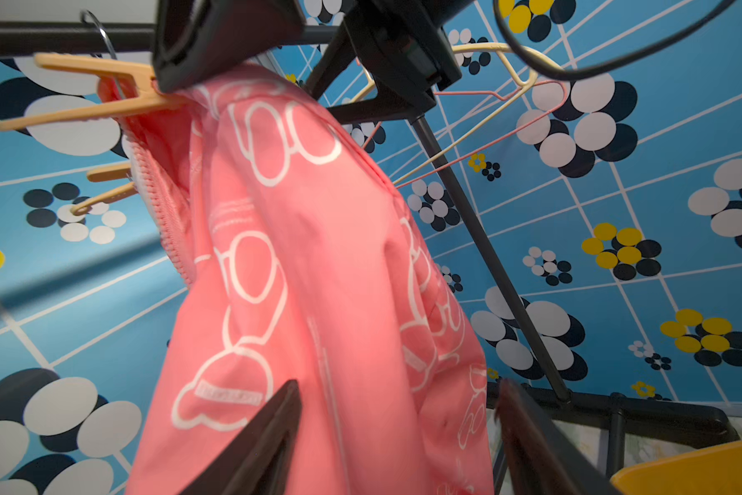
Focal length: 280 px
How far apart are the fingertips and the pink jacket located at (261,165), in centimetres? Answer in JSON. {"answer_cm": 8.8}
